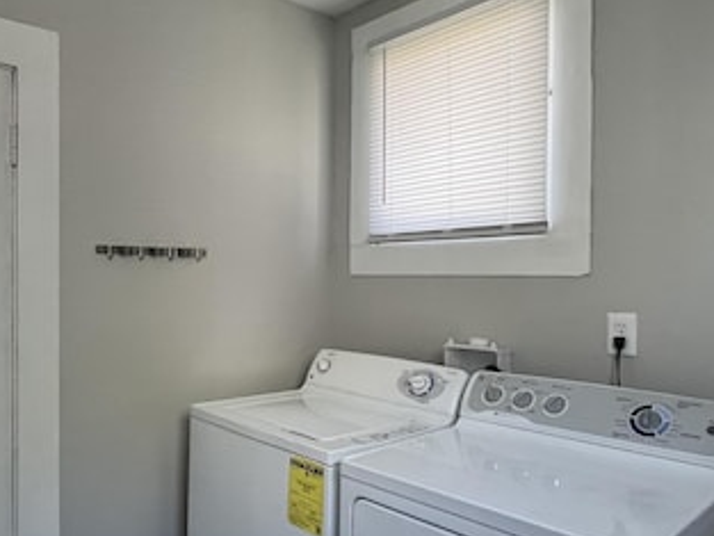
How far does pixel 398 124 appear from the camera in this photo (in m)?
2.32

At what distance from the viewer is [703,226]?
64.5 inches

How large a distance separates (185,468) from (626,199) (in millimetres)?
1666

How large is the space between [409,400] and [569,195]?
0.81 meters

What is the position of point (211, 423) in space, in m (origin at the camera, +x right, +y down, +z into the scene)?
(-0.49, 0.52, 1.81)

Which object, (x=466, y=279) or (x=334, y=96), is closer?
(x=466, y=279)

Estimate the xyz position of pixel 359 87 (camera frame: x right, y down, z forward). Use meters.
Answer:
(-0.01, -0.76, 2.45)

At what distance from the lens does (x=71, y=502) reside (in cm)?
167

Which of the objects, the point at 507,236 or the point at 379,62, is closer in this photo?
the point at 507,236

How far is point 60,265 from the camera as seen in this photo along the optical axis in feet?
5.41

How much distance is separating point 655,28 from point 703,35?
0.40 feet

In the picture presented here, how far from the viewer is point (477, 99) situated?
2.10m

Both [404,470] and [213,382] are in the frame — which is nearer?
[404,470]

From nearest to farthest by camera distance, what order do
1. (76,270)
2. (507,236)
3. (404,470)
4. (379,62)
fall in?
(404,470) < (76,270) < (507,236) < (379,62)

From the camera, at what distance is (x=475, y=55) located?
2.11 m

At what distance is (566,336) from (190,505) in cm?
136

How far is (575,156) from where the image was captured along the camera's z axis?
1.84 metres

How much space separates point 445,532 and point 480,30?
5.46ft

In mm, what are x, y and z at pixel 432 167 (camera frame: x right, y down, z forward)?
(261, -372, 2205)

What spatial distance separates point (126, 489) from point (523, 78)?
190 cm

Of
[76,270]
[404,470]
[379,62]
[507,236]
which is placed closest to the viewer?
[404,470]

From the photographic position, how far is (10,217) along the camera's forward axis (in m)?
1.56

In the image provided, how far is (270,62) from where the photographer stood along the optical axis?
2.28 metres
